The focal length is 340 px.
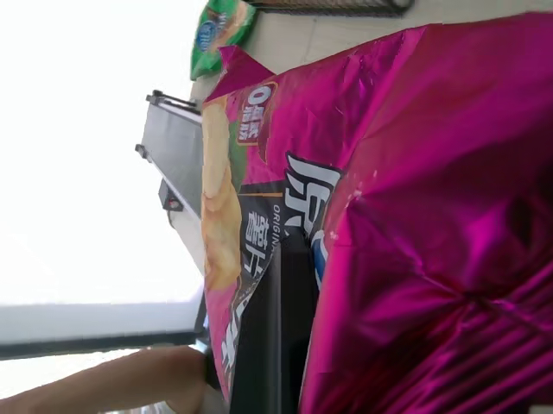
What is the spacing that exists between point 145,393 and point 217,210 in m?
0.555

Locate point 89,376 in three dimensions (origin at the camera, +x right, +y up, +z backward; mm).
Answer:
(-304, -275, -546)

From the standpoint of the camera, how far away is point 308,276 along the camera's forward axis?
0.074 m

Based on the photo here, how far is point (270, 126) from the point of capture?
106 millimetres

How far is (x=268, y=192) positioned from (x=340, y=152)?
1.33 inches

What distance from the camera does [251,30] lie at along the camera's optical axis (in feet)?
1.542

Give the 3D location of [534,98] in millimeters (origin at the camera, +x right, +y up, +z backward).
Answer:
(40, 17, -52)

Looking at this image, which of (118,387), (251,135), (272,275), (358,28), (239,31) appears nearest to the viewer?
(272,275)

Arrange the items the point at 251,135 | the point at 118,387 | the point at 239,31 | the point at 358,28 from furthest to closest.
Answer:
the point at 118,387
the point at 239,31
the point at 358,28
the point at 251,135

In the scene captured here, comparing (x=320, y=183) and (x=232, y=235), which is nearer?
(x=320, y=183)

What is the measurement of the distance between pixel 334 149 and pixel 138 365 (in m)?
0.621

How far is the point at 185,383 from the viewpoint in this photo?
0.600 m

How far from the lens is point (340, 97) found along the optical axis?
79mm

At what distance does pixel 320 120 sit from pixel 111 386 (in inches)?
24.21

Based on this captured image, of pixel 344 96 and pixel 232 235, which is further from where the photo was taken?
pixel 232 235

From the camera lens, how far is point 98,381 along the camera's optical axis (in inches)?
21.20

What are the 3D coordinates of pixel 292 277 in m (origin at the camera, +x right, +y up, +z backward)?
(0.004, -0.015, -0.073)

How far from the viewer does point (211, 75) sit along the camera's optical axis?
58.0 centimetres

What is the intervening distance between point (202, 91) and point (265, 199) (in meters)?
0.557

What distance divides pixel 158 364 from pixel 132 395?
6.0 centimetres

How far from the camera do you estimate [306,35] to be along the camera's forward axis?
35.4 cm

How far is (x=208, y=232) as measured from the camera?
15.0 cm

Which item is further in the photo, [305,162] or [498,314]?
[305,162]
